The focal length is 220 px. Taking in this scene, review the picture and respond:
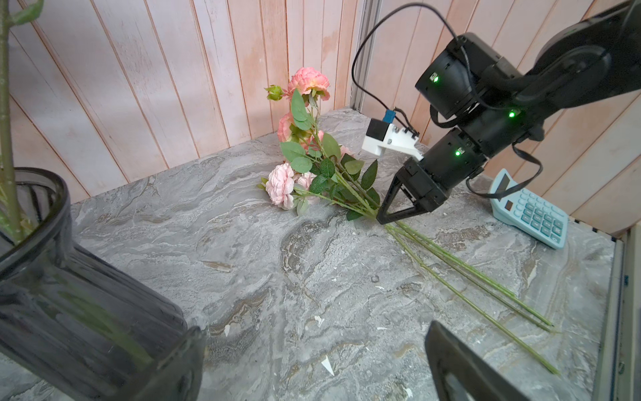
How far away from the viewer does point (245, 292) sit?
1.041 ft

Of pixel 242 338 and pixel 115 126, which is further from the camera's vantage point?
pixel 115 126

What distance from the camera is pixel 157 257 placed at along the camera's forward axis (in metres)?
0.346

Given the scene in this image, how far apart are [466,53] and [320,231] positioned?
11.46 inches

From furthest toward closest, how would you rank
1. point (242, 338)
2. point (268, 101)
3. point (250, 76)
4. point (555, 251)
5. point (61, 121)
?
point (268, 101), point (250, 76), point (555, 251), point (61, 121), point (242, 338)

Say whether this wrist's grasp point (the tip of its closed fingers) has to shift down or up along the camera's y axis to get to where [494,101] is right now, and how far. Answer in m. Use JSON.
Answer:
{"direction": "up", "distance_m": 0.155}

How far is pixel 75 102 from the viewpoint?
34.7 centimetres

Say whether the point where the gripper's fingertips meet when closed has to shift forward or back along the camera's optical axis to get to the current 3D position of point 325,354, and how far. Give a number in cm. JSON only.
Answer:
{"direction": "forward", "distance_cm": 17.6}

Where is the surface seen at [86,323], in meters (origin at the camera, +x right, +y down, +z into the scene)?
(-0.177, 0.086, 0.173)

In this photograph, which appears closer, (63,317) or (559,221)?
(63,317)

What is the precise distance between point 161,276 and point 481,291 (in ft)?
1.558

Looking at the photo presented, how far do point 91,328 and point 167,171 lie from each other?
0.376 metres

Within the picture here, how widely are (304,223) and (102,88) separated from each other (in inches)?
15.18

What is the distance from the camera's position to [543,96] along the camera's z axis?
20.8 cm

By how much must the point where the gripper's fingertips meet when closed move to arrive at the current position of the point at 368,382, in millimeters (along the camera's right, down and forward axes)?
(60, 138, 159)

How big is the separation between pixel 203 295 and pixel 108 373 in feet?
0.433

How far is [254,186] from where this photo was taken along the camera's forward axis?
46.6cm

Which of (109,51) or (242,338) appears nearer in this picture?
(242,338)

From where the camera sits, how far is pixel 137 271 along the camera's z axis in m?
0.329

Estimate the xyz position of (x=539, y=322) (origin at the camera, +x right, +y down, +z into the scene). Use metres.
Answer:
(0.311, 0.152, 0.309)

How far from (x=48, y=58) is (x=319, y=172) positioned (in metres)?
0.410

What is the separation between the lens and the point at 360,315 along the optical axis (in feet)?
0.994

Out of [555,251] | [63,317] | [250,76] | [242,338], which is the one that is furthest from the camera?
[250,76]

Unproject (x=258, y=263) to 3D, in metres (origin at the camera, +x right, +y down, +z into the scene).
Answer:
(-0.087, 0.085, 0.348)

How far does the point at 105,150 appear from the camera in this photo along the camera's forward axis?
399 mm

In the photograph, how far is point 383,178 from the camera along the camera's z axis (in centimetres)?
50.3

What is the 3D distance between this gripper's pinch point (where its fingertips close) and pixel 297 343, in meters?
0.214
